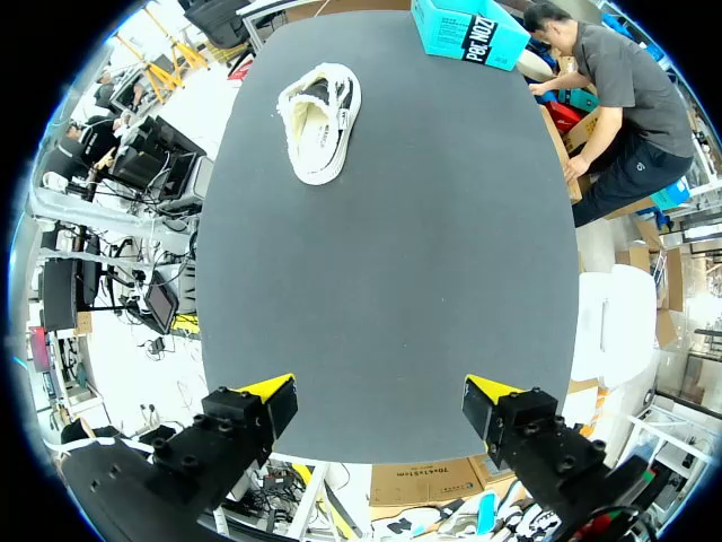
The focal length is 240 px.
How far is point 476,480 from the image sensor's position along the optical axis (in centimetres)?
58.9

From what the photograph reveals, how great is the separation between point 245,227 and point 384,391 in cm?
33.9

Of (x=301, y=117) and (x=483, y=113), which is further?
(x=483, y=113)

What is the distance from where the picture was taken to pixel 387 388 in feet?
1.088

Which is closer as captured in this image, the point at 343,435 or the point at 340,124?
the point at 340,124

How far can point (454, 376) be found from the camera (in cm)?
33.0

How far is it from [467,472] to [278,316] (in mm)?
853

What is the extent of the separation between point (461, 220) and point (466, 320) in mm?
149

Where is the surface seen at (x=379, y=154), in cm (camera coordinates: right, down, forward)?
(0.6, -21.1, 33.4)

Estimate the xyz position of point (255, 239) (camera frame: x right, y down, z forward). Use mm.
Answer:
(-190, -75, 336)

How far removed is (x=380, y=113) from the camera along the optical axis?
13.20 inches

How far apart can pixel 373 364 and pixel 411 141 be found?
355 mm

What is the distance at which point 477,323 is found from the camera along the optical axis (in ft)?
1.083

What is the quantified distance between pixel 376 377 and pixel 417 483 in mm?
650

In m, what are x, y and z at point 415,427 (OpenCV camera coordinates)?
(0.064, 0.225, 0.330)

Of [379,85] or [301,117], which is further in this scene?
[379,85]

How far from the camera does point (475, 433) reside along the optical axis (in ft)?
1.076

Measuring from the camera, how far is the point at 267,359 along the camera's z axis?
334 mm

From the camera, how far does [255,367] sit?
334mm

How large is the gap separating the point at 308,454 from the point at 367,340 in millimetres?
245

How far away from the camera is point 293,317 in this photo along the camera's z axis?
334 mm
